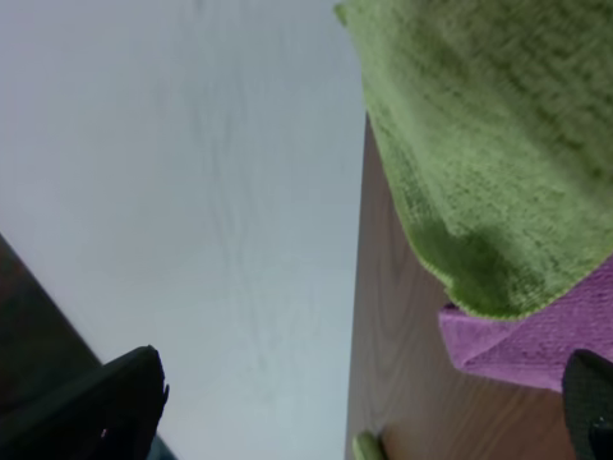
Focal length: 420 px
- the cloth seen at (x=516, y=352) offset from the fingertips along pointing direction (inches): 2
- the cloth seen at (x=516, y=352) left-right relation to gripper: right
